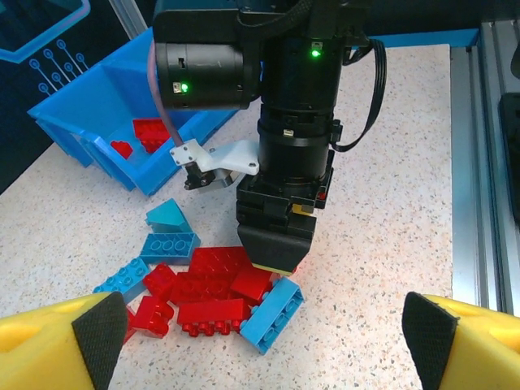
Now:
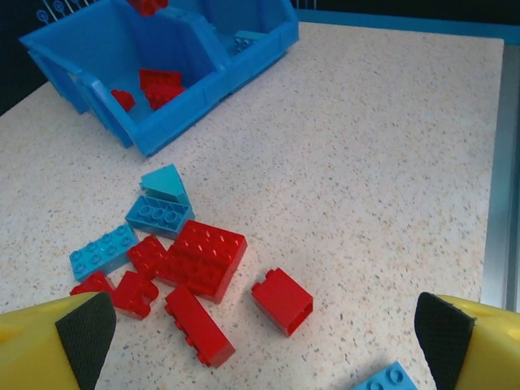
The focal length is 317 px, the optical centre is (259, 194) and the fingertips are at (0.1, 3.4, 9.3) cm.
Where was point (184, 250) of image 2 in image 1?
[193, 274]
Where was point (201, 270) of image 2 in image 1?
[209, 285]
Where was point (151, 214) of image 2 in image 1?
[162, 247]
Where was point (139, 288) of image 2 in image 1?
[156, 309]
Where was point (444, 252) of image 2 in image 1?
[417, 237]
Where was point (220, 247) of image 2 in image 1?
[224, 263]
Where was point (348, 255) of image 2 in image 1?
[334, 253]
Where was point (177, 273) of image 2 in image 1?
[189, 294]
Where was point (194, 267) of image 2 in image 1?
[203, 285]
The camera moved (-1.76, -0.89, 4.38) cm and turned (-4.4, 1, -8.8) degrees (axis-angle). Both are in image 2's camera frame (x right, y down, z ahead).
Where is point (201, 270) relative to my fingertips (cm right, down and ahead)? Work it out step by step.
Same point in image 1: (209, 285)
Lens distortion: small
With the camera's turn undone = (209, 285) rotated by (4.4, -1, 8.8) degrees = (193, 251)
Disparity in y = 251 - 270 = -19 px
Pixels from centre = 251 - 194 = 57 px
Depth = (focal length × move down - pixels from centre × move ahead) / disparity = (317 × (-0.89) - 57 × 4.38) / (-19) = (-282.13 - 249.66) / (-19) = -531.79 / (-19) = 28.0 cm
Right of the camera = (x - centre x) × depth / focal length = (201 - 259) × 28.0 / 317 = -5.1 cm
Down from the camera = (y - centre y) × depth / focal length = (270 - 194) × 28.0 / 317 = 6.7 cm
Offset = (right, down, depth) - fingertips = (-5.1, 6.7, 28.0) - (0.1, 3.4, 9.3) = (-5.2, 3.3, 18.7) cm
Between the fingers? no
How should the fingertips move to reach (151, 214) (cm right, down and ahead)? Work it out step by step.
Same point in image 1: (162, 247)
Lens distortion: small, but there's too little parallax to triangulate reliably
Estimated depth ≈ 32.6 cm
Right of the camera = (x - centre x) × depth / focal length = (151 - 259) × 32.6 / 317 = -11.1 cm
Down from the camera = (y - centre y) × depth / focal length = (214 - 194) × 32.6 / 317 = 2.1 cm
Offset = (right, down, depth) - fingertips = (-11.1, 2.1, 32.6) - (0.1, 3.4, 9.3) = (-11.2, -1.3, 23.3) cm
Between the fingers? no
